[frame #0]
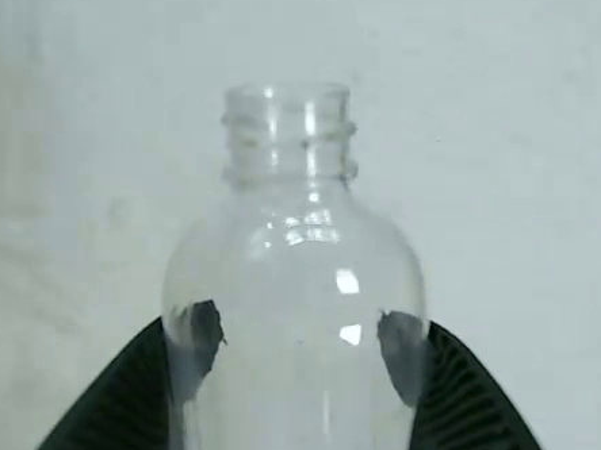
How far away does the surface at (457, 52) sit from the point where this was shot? 30.2 centimetres.
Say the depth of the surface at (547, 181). 30.9 centimetres.
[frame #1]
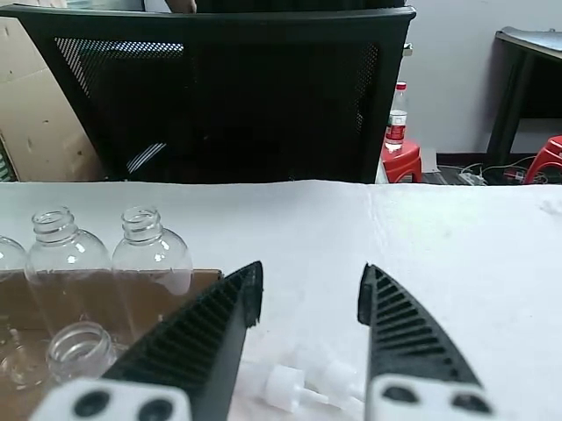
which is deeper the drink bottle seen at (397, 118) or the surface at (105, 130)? The drink bottle seen at (397, 118).
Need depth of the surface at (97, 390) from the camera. 7.6 centimetres.
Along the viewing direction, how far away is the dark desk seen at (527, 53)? 195.0 centimetres.
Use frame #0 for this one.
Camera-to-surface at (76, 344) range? 26.4 centimetres.
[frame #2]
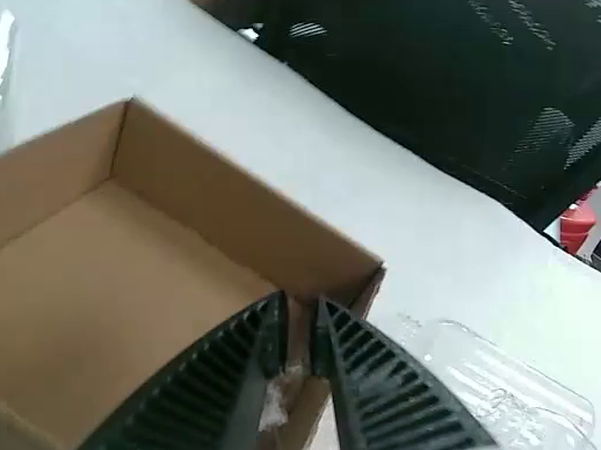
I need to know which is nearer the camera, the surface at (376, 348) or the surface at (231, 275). The surface at (376, 348).
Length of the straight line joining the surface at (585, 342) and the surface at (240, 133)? 30.7 centimetres.
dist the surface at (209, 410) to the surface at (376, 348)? 3.8 centimetres.
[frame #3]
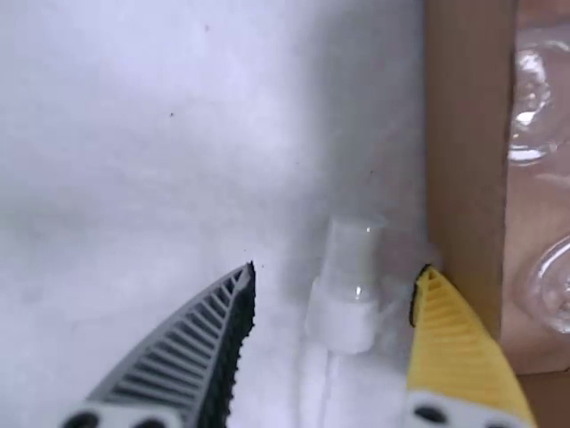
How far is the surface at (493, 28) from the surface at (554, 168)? 6.8 centimetres.
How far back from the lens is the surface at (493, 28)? 7.5 centimetres.
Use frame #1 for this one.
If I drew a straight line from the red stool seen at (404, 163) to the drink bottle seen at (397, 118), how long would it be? 17.4 centimetres.
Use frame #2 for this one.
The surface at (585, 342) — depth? 39.0 centimetres.
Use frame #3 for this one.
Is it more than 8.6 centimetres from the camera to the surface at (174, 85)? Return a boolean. True
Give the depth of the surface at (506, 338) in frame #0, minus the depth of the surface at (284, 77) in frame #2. -17.2 centimetres.
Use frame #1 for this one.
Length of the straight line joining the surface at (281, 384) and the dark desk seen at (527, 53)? 224.6 centimetres.
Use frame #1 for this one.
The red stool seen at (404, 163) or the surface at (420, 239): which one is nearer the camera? The surface at (420, 239).
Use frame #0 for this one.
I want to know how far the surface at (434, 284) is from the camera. 29.5 centimetres.
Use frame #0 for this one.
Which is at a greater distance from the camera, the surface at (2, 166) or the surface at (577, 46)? The surface at (577, 46).
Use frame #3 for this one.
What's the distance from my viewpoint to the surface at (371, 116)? 11.9 centimetres.
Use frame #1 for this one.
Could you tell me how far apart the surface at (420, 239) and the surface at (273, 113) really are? 29.3 centimetres.
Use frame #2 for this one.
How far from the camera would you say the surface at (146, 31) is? 41.7 centimetres.
